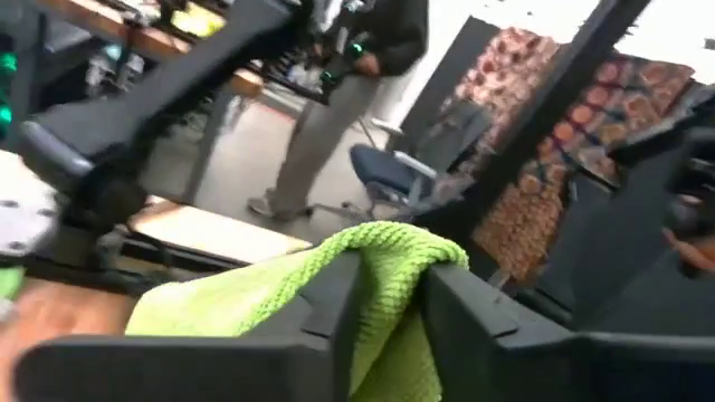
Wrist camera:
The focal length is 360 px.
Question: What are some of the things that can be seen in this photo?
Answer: cloth, gripper, robot arm, person, chair, patterned fabric

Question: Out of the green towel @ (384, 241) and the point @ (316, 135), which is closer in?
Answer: green towel

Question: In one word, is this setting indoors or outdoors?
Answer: indoors

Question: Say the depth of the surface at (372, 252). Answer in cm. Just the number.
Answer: 9.8

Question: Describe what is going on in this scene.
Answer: A dark gripper is holding a bright yellow-green cloth in a tilted, blurry view of a cluttered workspace. Behind it are a black robot arm, a person standing in grey trousers and a dark top, and a dark blue chair. Reddish patterned fabric hangs in the background.

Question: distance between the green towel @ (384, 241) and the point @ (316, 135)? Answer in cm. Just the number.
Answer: 173.2

